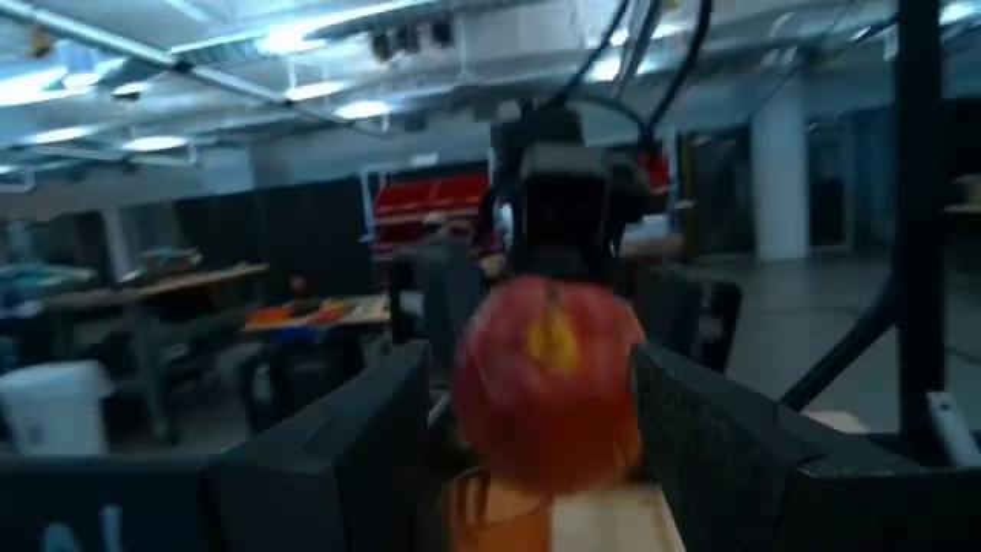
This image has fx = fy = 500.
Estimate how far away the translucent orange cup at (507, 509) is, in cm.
40.1
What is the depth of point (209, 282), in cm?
372.7
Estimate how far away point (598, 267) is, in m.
0.29
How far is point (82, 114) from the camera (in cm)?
481.8
